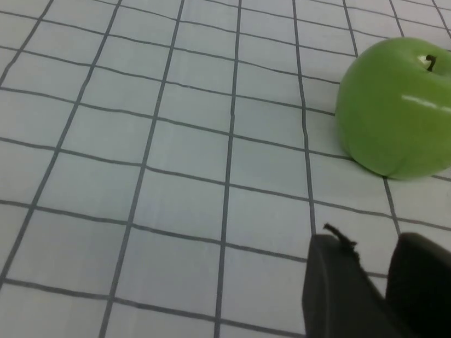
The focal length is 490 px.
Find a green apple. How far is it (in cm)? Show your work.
Position in the image: (412, 107)
Edges: (377, 173), (440, 48)
Size in pixels = √((440 − 377)² + (173 − 48)²) = 140 px
True size ≈ 7.8 cm
Depth = focal length × true size / size in pixels = 490 × 7.8 / 140 = 27.3 cm
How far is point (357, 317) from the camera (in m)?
0.084
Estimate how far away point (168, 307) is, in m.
0.215
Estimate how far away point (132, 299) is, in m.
0.215
